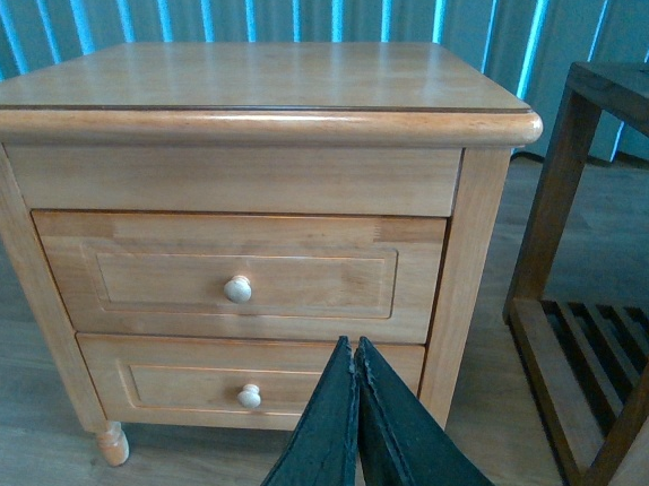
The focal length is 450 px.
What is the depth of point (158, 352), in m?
0.483
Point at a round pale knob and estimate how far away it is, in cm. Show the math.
Location: (239, 289)
Endpoints: (238, 275), (238, 303)
Size in pixels = 303 - 275 = 28 px
True size ≈ 2.7 cm
Depth = focal length * true size / size in pixels = 450 * 2.7 / 28 = 43.4 cm
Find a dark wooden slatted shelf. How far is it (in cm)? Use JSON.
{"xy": [594, 310], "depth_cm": 79.9}
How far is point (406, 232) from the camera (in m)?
0.390
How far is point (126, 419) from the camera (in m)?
0.556
